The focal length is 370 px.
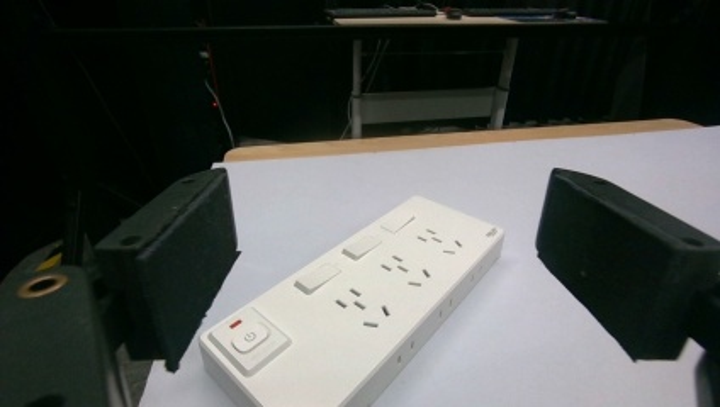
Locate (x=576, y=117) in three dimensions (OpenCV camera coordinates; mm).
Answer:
(1482, -591, 2510)

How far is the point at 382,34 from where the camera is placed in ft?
3.76

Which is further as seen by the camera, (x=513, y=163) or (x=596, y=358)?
(x=513, y=163)

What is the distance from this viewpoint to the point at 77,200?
1.14 meters

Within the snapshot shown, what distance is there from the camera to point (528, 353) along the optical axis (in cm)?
22.4

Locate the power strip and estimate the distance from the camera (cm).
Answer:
[365, 297], 22.8 cm

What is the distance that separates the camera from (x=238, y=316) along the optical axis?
21.1 cm

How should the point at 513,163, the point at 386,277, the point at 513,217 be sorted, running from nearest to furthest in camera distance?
the point at 386,277
the point at 513,217
the point at 513,163

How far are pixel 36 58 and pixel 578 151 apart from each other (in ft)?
4.16

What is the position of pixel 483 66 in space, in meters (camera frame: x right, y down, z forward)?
(0.696, -0.777, 2.081)

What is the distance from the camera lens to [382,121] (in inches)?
76.32

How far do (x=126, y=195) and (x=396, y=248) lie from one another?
1.31 m

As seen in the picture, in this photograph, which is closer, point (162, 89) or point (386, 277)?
point (386, 277)

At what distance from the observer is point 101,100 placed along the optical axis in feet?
3.72

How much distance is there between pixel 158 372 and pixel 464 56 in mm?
2150

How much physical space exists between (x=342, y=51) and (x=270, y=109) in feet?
1.64

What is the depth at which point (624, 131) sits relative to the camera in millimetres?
630

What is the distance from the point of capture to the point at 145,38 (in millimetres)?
1008
